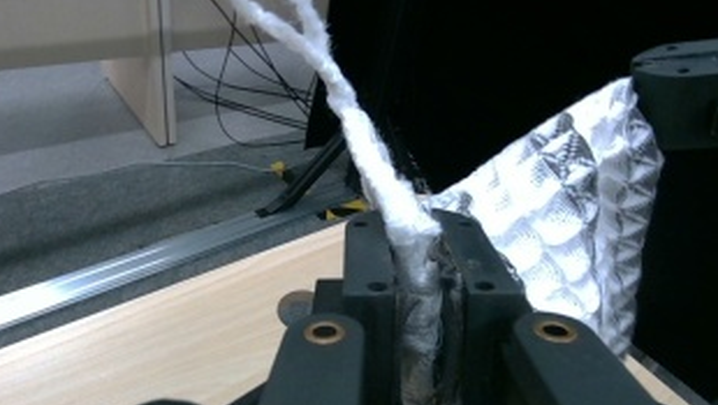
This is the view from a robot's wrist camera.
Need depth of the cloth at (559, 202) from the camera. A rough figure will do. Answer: Depth: 5 inches.
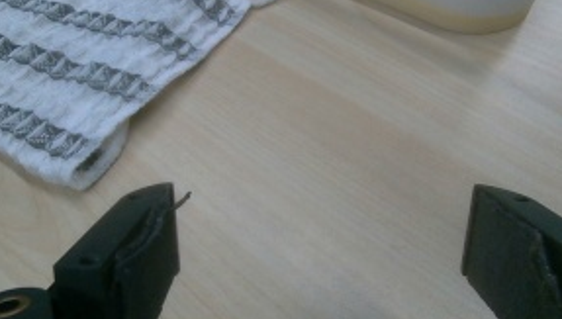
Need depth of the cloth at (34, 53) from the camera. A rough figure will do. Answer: Depth: 8 inches.
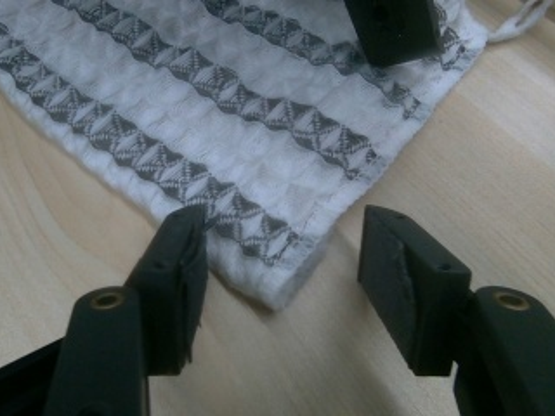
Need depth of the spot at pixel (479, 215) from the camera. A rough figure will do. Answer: Depth: 5 inches.
